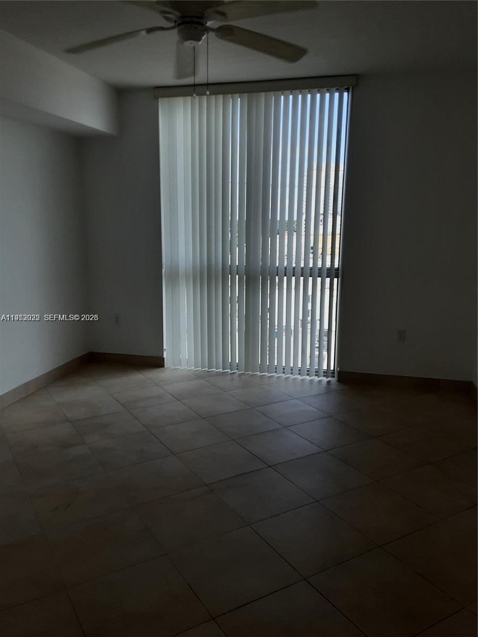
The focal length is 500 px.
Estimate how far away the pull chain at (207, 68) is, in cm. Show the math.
Edge pixels: (207, 32), (207, 95)
True size ≈ 31.9 cm
Size in the image = 95 - 32 = 63 px
Depth = focal length * true size / size in the image = 500 * 31.9 / 63 = 253.2 cm
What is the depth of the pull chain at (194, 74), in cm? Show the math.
Edge pixels: (194, 45), (194, 97)
True size ≈ 25.9 cm
Size in the image = 97 - 45 = 52 px
Depth = focal length * true size / size in the image = 500 * 25.9 / 52 = 249.0 cm
